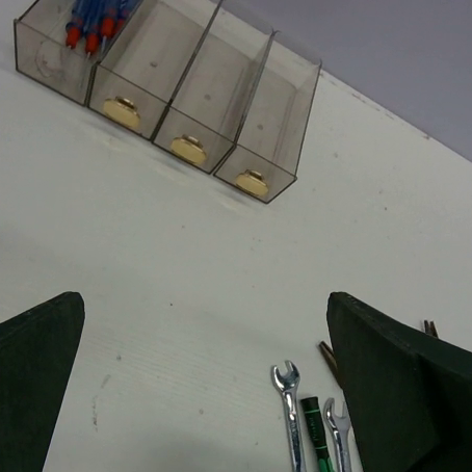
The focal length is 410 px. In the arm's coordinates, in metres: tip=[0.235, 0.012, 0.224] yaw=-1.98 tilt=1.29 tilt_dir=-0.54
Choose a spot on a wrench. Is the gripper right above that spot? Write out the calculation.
Wrench: pixel (287, 382)
Going straight down, the gripper lands at: (101, 368)
Offset right in the picture ~ 0.191 m
Offset up in the picture ~ -0.006 m
Picture right, in the arm's axes = (cos(yaw), sin(yaw)) = (cos(-1.98), sin(-1.98)) = (-0.398, -0.917)
Picture up, in the arm's axes = (-sin(yaw), cos(yaw)) = (0.917, -0.398)
Move = offset right * picture right + offset up * picture up = 0.191 * (-0.398, -0.917) + (-0.006) * (0.917, -0.398) = (-0.082, -0.173) m
New position = tip + move = (0.235, 0.012) + (-0.082, -0.173) = (0.153, -0.161) m
Length of the move = sqrt((-0.082)**2 + (-0.173)**2) = 0.191 m
Lined up (within 0.02 m)? 0.191 >= 0.02, so no
